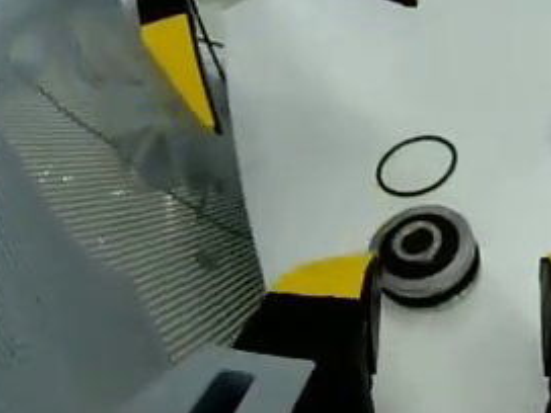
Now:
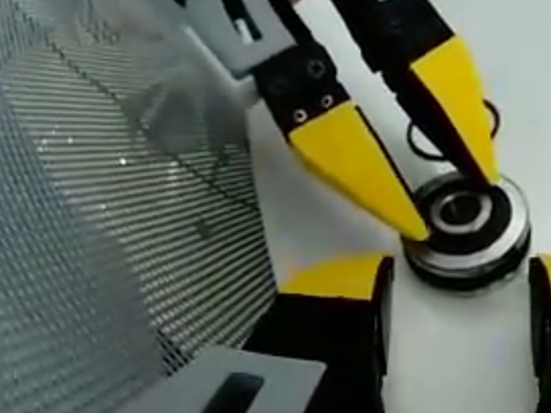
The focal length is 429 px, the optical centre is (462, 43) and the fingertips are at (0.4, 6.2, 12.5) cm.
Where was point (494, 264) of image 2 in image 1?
[450, 285]
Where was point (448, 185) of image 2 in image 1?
[409, 219]
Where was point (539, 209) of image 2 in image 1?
[487, 236]
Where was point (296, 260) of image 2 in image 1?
[285, 261]
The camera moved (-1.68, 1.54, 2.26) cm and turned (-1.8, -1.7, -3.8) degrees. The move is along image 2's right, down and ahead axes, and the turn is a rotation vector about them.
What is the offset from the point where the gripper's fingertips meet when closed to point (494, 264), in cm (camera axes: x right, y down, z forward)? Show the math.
Match in image 1: (450, 285)
Lens distortion: too large to triangulate
Estimated depth ≈ 11.5 cm
Right of the camera ≈ 1.0 cm
Down from the camera ≈ 6.6 cm
Offset = (right, down, depth) - fingertips = (1.0, 6.6, 11.5) - (0.4, 6.2, 12.5) = (0.6, 0.4, -1.0) cm
Is that point where the fingertips would close? yes
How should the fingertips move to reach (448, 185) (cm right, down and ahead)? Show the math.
Match in image 1: (409, 219)
Lens distortion: too large to triangulate
Estimated depth ≈ 13.9 cm
Right of the camera ≈ -0.5 cm
Down from the camera ≈ 4.8 cm
Offset = (right, down, depth) - fingertips = (-0.5, 4.8, 13.9) - (0.4, 6.2, 12.5) = (-0.9, -1.4, 1.4) cm
Is that point where the fingertips would close? maybe
